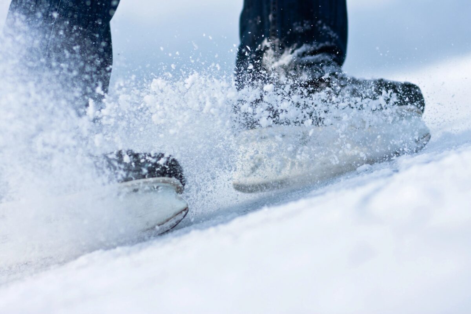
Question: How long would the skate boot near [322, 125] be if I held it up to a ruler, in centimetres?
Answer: 29.0 centimeters.

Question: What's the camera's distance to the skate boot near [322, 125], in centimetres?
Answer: 70.5 centimeters.

